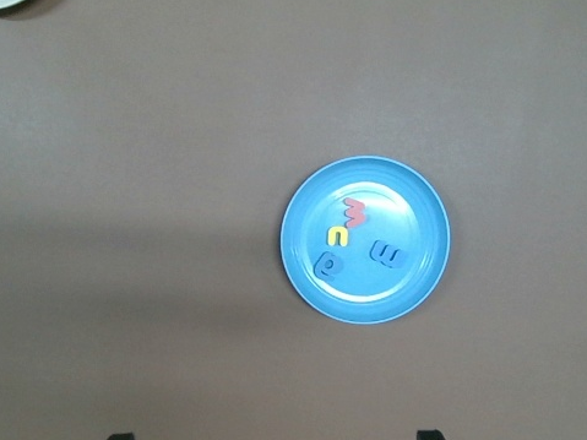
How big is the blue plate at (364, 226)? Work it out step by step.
Physical size ≈ 19.7 cm
Edges: (281, 239), (449, 239)
Apparent size = 449 − 281 = 168 px
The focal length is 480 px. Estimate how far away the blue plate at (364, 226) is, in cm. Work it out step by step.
Distance = focal length × physical size ÷ apparent size = 480 × 19.7 ÷ 168 = 56.3 cm
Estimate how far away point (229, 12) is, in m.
0.536
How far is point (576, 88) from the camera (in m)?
0.543
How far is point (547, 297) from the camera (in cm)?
58.3
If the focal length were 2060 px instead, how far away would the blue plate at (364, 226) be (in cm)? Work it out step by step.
Distance = focal length × physical size ÷ apparent size = 2060 × 19.7 ÷ 168 = 241.6 cm
